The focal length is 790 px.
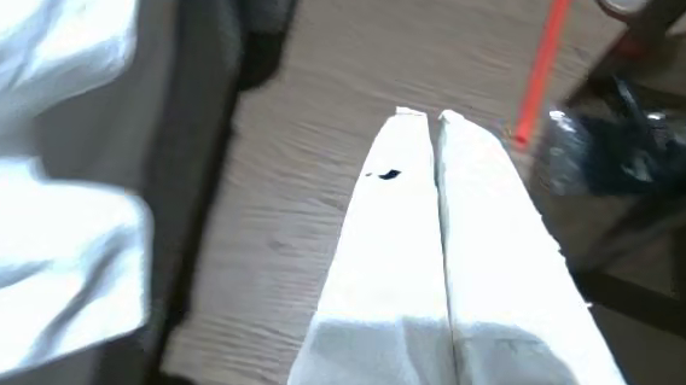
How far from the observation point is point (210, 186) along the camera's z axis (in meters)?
0.829

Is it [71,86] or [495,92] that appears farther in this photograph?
[495,92]

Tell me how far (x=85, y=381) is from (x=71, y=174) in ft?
0.419

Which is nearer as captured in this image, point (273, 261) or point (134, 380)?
point (134, 380)

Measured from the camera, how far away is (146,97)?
18.06 inches

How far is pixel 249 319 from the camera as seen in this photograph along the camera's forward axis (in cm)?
79.2

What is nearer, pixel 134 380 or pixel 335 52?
pixel 134 380

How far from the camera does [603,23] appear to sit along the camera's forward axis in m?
0.898

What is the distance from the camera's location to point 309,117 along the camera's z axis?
853 millimetres

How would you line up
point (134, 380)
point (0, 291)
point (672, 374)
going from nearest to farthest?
point (0, 291), point (134, 380), point (672, 374)

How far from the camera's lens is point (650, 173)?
83.2 centimetres

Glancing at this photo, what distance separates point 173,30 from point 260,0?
0.181m

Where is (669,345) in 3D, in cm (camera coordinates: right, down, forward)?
(34.1, 16.1, 81.4)

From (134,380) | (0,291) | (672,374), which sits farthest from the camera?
(672,374)

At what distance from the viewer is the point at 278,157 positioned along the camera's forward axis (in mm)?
839

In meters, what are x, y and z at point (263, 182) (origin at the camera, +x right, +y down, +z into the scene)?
(-0.084, -0.010, 0.831)

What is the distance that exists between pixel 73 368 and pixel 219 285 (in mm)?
382

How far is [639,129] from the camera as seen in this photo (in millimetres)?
848

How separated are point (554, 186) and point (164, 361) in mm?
441

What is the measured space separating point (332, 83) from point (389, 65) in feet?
0.221

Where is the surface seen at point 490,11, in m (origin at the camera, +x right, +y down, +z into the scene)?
(0.169, -0.208, 0.896)

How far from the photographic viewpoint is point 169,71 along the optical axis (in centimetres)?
51.0

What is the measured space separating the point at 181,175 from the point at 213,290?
211mm
